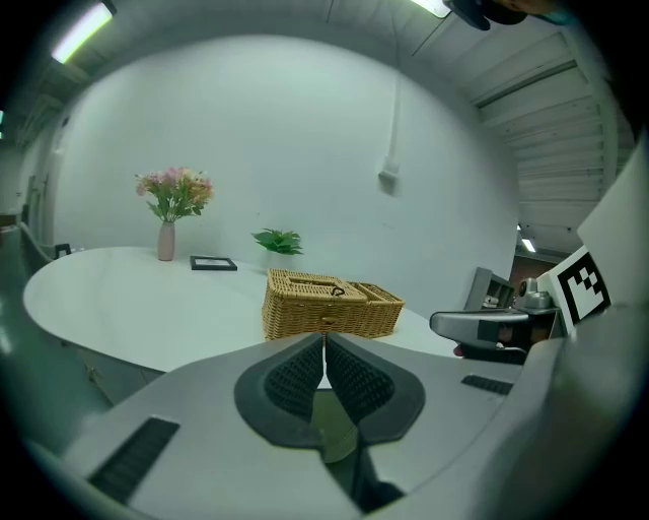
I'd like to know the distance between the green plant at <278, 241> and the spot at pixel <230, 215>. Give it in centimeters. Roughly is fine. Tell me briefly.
Straight line: 29 cm.
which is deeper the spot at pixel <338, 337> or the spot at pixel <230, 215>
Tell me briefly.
That's the spot at pixel <230, 215>.
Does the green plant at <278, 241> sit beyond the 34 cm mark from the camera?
yes
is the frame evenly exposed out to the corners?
No, the corners are black
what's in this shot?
A wide-angle gripper view of a white table against a white wall, with a wicker basket, a vase of flowers, a small green plant, a dark-framed item and some appliance-like objects on the right.
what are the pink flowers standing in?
A pinkish vase
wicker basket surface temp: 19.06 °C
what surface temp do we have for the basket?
19.06 °C
